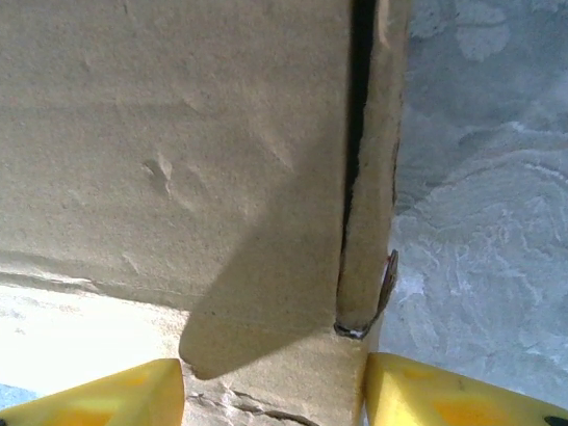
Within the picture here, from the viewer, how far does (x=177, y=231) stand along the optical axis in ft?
0.264

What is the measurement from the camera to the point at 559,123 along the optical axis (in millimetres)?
103

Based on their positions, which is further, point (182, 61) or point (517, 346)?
point (517, 346)

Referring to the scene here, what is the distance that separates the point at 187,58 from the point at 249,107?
0.043 feet

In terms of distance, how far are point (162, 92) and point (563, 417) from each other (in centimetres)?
8.4

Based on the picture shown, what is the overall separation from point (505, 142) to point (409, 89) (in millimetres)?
28

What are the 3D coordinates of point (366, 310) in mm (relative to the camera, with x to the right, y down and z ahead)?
(16, 19, 78)

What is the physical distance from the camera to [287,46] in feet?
0.206

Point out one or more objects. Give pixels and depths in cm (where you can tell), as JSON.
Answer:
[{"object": "paper box", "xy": [143, 128], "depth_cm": 7.4}, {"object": "narrow side strip", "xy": [377, 159]}]

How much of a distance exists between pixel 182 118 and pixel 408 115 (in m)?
0.066

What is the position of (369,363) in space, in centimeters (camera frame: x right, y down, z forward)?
(1.8, 3.2, 8.7)

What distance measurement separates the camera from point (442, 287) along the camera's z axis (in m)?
0.126

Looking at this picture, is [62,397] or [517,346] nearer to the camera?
[62,397]

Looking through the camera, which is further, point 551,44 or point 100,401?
point 551,44

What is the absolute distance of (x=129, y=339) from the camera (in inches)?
3.82

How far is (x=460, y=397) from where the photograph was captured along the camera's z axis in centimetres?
7.1

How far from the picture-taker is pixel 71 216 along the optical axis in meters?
0.086

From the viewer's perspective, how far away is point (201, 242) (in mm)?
80
